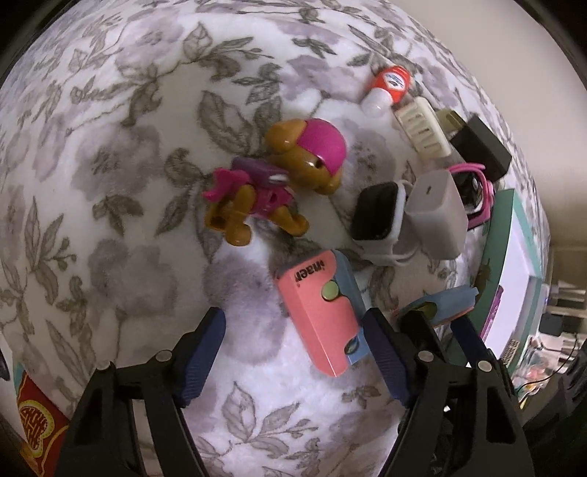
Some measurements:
<question>what depth is the surface at 402,410 at</question>
<answer>0.153 m</answer>
<question>Is the surface at 263,182 or is the surface at 270,328 the farther one from the camera?</question>
<answer>the surface at 270,328</answer>
<question>Can you measure the surface at 402,410 to the surface at 361,163?</question>
<answer>0.215 m</answer>
<question>What is the depth value of the surface at 481,276?</question>
<answer>0.169 m</answer>
<question>distance camera the surface at 360,328</question>
<answer>0.119 m</answer>
<question>Which has the larger distance to the camera, the surface at 168,134 or the surface at 361,163?</question>
<answer>the surface at 361,163</answer>
